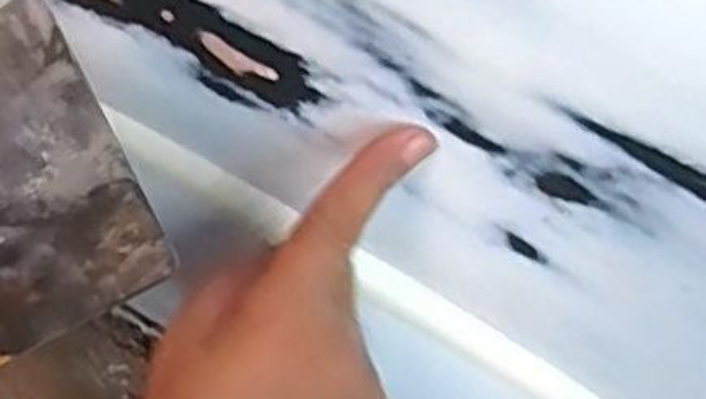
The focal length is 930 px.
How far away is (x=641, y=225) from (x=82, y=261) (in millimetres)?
194

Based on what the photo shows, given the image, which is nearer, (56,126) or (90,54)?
(56,126)

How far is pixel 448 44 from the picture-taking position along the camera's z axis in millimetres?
304

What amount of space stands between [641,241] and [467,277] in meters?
0.072

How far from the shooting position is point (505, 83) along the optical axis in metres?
0.310

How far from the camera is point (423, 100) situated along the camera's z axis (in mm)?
327

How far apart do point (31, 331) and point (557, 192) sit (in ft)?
0.621

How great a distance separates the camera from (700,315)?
0.376 meters

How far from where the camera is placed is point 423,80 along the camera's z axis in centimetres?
31.8

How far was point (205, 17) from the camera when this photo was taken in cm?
32.3

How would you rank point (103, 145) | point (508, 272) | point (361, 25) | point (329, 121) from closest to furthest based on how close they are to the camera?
point (103, 145) → point (361, 25) → point (329, 121) → point (508, 272)

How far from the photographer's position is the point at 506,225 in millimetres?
369

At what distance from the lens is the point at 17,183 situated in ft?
0.947

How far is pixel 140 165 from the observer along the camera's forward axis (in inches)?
15.22

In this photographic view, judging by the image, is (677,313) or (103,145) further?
(677,313)

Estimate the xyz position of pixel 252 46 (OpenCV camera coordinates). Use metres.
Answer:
(-0.035, -0.054, 0.328)

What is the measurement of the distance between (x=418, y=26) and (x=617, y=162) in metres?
0.081

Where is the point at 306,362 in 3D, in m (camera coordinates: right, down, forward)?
(-0.016, 0.055, 0.321)

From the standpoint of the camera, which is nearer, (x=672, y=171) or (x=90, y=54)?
(x=672, y=171)

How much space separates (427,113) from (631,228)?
84 millimetres

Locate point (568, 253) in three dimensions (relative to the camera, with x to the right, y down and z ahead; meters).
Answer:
(0.080, 0.020, 0.370)

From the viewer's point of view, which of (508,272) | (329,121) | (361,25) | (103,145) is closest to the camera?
(103,145)

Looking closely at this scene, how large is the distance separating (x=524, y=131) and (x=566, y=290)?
8.9 cm
